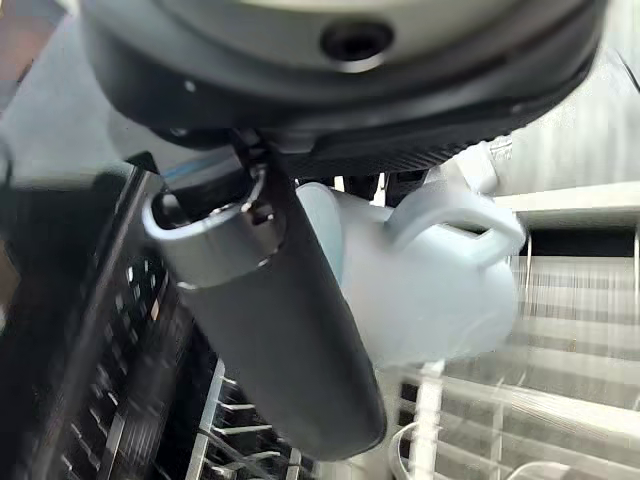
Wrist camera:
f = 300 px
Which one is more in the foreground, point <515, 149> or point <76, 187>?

Point <76, 187>

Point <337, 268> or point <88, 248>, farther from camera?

Point <88, 248>

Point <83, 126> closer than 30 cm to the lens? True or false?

True

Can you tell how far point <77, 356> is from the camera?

16.5 cm

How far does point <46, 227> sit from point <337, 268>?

15.7 cm

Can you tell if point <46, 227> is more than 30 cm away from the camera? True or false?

False

